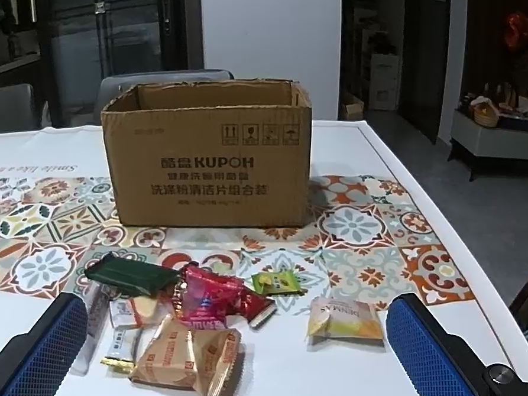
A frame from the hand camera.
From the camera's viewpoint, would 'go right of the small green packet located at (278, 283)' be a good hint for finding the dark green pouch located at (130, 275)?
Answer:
no
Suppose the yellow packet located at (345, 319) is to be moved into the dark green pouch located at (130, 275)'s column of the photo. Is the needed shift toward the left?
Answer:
yes
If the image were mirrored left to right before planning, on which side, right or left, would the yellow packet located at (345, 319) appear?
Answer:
left
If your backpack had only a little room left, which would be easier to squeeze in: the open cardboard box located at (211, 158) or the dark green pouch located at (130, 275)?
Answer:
the dark green pouch
